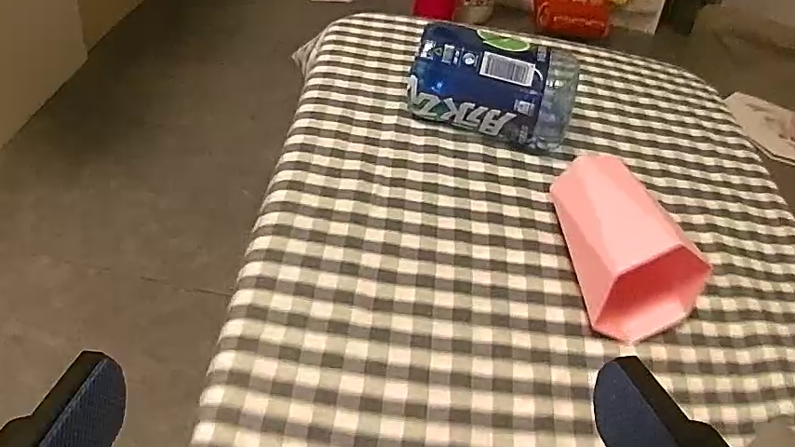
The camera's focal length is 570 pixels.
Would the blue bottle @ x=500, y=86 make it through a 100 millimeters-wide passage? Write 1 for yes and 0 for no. 1
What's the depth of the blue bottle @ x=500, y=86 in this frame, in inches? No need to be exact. It's about 14 inches away.
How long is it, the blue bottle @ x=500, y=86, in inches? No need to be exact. About 4 inches.
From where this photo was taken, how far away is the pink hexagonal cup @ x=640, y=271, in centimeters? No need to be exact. About 25 centimeters from the camera.
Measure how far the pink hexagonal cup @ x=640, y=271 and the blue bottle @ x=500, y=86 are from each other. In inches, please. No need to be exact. My estimate is 6 inches.
